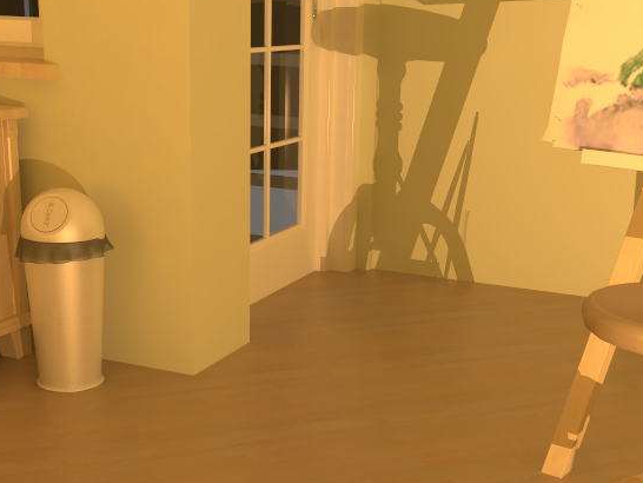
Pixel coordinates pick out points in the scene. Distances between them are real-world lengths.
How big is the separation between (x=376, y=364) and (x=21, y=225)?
1078 millimetres

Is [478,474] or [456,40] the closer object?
[478,474]

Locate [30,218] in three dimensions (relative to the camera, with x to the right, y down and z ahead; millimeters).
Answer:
(-751, -57, 2724)

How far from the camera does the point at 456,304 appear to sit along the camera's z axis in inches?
147

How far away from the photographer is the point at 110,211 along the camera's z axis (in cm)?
296

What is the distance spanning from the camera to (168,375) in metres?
2.95

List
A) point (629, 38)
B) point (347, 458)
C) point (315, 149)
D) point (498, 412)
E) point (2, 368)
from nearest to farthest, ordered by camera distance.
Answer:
1. point (629, 38)
2. point (347, 458)
3. point (498, 412)
4. point (2, 368)
5. point (315, 149)

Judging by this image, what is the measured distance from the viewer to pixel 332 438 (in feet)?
8.33

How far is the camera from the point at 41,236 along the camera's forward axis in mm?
2698

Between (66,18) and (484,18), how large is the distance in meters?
1.60

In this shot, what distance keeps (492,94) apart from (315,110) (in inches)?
26.1

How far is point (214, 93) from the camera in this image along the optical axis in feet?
9.52

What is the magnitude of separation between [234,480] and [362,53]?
7.02 ft

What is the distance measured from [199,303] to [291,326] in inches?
21.6

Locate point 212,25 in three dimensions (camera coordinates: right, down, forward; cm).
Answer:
(-29, -57, 285)

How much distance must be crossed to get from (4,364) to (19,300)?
19 centimetres

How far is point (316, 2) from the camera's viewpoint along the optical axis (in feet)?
12.7

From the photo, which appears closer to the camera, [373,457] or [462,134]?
[373,457]

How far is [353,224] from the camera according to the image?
4134 millimetres

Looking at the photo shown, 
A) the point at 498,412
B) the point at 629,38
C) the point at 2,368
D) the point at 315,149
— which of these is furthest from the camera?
the point at 315,149

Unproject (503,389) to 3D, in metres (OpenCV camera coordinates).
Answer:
(0.51, 0.41, 2.90)

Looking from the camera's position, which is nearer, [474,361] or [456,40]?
[474,361]

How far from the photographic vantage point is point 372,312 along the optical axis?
360 cm
